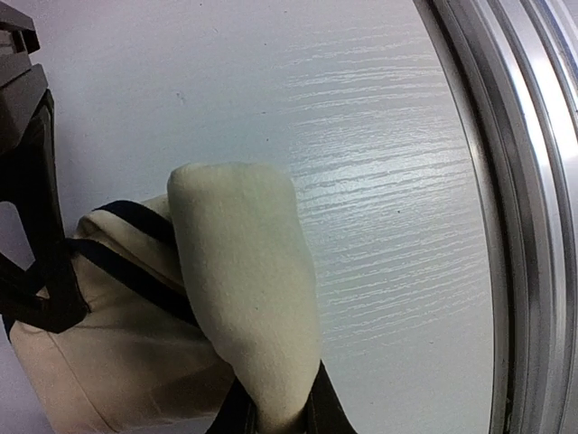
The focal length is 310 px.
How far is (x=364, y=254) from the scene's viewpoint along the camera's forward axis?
106 millimetres

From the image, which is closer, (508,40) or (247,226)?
(247,226)

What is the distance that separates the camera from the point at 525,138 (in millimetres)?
102

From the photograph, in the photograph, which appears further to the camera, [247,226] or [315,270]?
[315,270]

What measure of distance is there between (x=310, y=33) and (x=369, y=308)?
11.0 centimetres

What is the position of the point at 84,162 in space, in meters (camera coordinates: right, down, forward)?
(-0.079, -0.020, 0.105)

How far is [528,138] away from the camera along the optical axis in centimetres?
10.1

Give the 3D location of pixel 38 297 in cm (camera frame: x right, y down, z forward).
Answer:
(-8.7, 3.1, 8.4)

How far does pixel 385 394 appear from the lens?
10.3cm

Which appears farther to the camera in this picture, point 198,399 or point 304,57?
point 304,57

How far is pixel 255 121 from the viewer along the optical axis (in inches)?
4.25

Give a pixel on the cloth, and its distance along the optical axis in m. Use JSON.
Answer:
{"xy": [244, 244], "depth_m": 0.071}

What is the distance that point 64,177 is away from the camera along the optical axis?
0.105m

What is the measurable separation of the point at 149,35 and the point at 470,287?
170 mm

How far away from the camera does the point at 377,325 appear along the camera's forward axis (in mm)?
105

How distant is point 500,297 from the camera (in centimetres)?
11.3

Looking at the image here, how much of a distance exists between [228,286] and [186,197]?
24 millimetres

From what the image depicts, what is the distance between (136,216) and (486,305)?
0.141 m
